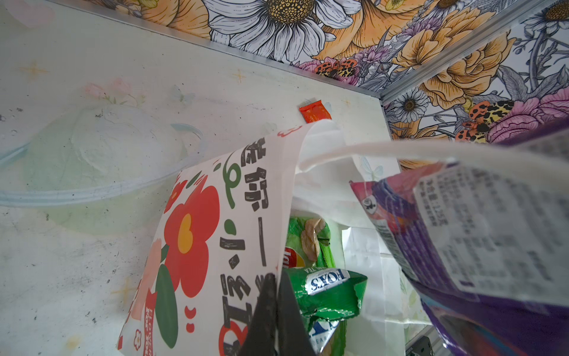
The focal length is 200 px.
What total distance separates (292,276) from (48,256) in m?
0.303

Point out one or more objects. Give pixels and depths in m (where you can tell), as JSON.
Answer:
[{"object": "clear plastic container", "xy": [92, 160]}, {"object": "purple pouch", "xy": [477, 230]}, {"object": "red packet", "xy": [314, 111], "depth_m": 0.545}]

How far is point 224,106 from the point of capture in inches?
16.91

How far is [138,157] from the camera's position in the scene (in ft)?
1.063

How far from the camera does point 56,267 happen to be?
9.77 inches

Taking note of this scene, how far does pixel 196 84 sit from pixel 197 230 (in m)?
0.360

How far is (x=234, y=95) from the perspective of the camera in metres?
0.450

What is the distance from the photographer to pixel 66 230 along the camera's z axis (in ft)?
0.856

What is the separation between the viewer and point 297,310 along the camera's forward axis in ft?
0.233

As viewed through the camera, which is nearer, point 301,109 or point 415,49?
point 301,109

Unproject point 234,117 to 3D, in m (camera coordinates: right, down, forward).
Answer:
(-0.094, -0.109, 0.433)

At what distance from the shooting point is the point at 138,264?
0.287 metres

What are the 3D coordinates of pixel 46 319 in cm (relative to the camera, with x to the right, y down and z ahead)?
(-27.0, 16.1, 23.3)

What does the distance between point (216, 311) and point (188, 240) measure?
0.056m

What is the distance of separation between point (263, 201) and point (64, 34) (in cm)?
45.4

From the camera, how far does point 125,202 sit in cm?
30.0

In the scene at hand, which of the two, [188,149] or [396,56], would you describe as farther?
[396,56]

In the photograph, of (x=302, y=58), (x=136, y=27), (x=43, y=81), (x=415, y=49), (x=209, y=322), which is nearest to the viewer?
(x=209, y=322)
